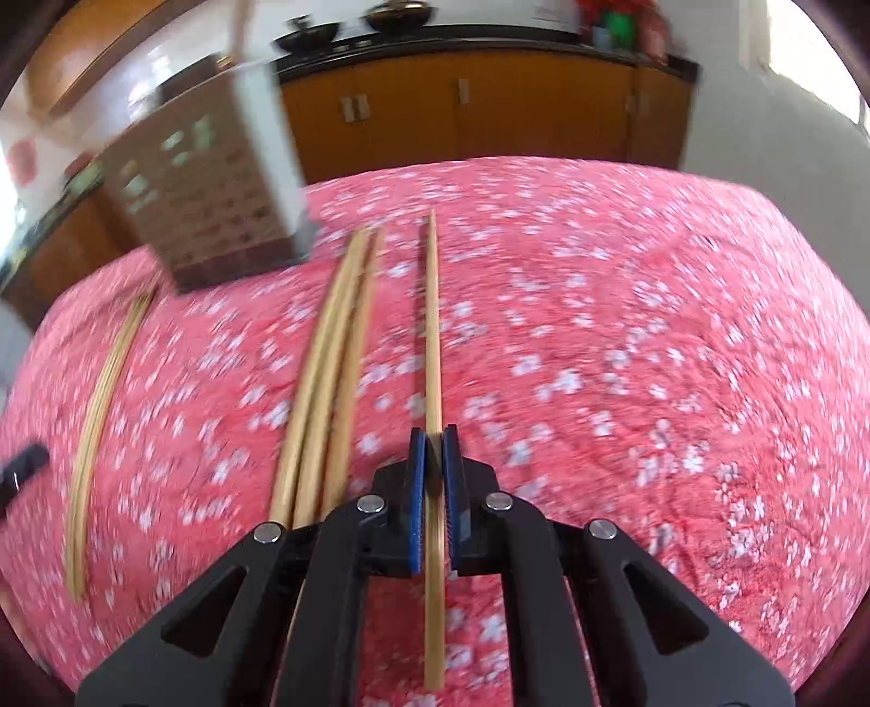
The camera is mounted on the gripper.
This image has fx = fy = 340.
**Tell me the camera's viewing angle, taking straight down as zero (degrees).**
About 37°

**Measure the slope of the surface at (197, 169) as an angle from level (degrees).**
About 85°

